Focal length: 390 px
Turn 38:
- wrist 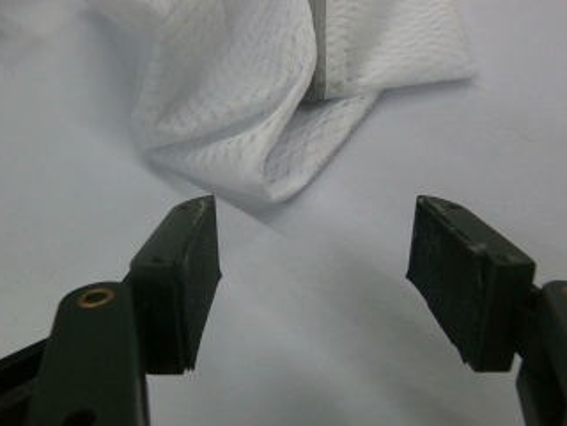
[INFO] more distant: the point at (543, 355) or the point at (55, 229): The point at (55, 229)
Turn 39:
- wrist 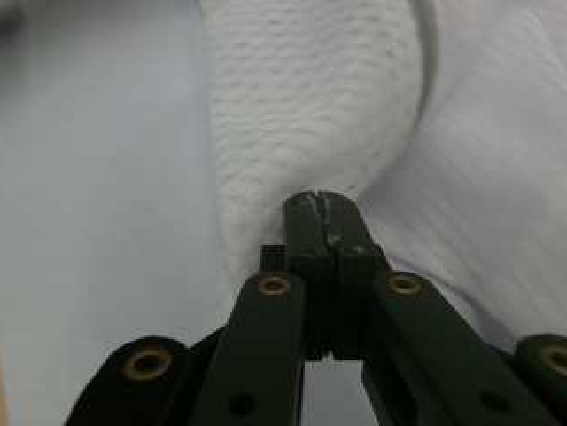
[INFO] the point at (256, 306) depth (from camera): 69 millimetres
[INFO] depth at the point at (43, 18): 303 millimetres
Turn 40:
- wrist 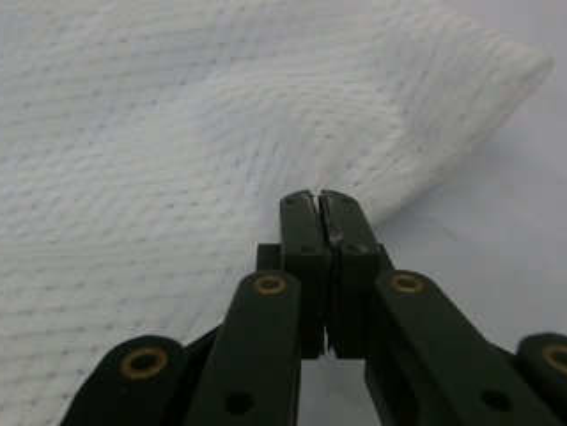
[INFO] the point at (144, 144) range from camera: 144 millimetres
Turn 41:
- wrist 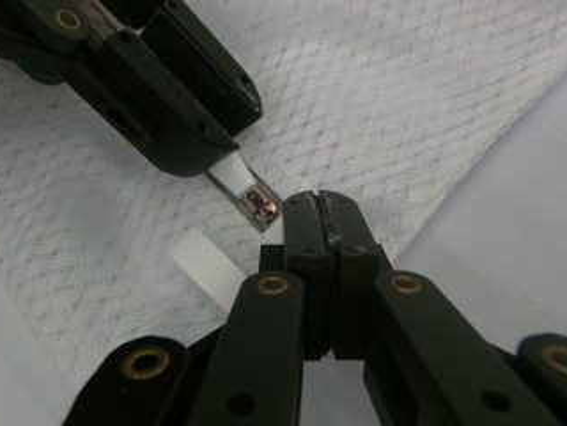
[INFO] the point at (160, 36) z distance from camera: 107 millimetres
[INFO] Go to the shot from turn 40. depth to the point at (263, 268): 83 millimetres
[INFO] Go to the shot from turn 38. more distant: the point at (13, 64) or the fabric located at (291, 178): The point at (13, 64)
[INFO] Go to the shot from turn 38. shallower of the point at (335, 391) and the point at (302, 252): The point at (335, 391)
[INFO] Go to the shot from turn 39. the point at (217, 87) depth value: 176 millimetres
